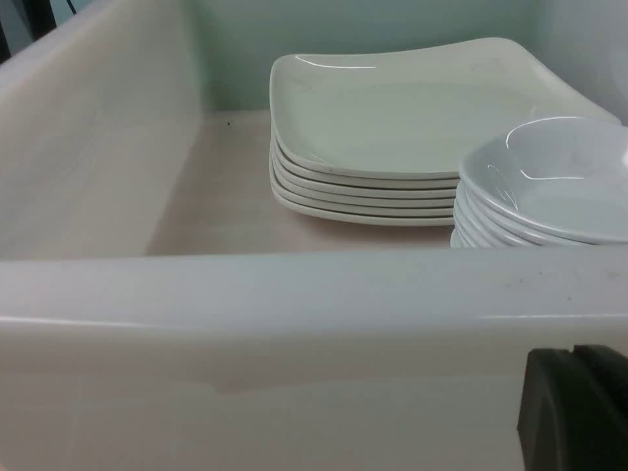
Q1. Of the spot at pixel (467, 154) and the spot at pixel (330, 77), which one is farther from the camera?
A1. the spot at pixel (330, 77)

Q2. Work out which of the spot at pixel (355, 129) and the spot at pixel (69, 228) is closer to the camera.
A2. the spot at pixel (69, 228)

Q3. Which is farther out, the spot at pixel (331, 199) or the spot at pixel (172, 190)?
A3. the spot at pixel (172, 190)

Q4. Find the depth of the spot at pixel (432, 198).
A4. around 375 millimeters

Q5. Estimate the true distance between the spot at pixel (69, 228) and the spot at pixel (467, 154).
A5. around 216 millimeters

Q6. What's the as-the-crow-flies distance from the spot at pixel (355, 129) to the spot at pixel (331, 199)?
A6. around 108 millimeters

